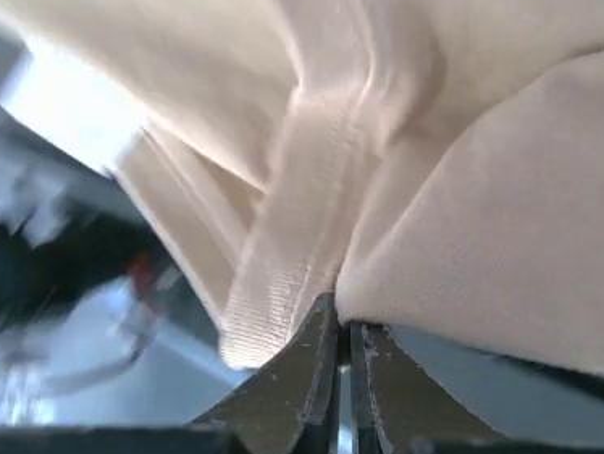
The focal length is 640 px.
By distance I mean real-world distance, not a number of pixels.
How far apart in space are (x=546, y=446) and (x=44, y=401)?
93.6cm

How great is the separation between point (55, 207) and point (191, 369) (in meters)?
0.233

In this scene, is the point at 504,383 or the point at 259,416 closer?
the point at 259,416

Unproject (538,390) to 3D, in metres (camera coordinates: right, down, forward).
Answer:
(0.131, 0.091, 0.342)

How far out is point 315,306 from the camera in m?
0.128

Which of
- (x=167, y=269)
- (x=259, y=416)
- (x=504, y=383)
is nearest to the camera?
(x=259, y=416)

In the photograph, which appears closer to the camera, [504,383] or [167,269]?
[504,383]

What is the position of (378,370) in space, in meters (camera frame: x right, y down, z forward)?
(0.012, 0.021, 0.094)

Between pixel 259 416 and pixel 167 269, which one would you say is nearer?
pixel 259 416

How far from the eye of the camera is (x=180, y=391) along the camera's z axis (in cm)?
64.3

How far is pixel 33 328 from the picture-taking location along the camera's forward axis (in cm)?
54.6

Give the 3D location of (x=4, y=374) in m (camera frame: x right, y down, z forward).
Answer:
(-0.399, 0.197, 0.892)

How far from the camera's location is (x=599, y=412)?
12.60 inches

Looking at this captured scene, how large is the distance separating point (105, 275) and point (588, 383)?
422mm

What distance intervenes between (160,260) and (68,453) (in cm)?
56.5

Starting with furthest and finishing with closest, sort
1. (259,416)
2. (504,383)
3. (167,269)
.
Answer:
(167,269) > (504,383) > (259,416)

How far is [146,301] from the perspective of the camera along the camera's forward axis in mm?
624

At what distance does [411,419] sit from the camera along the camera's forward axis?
75 mm

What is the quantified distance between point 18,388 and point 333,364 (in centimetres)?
90.3

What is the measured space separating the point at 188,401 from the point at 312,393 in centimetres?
58.2

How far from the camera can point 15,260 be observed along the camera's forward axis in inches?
20.62

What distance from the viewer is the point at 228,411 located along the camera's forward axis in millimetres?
81

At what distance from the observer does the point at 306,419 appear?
3.00 inches
